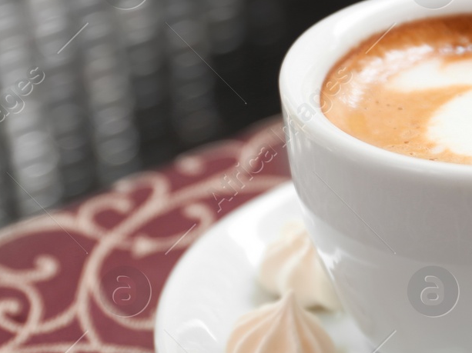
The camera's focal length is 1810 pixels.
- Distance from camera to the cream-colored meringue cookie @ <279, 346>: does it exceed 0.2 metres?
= Yes
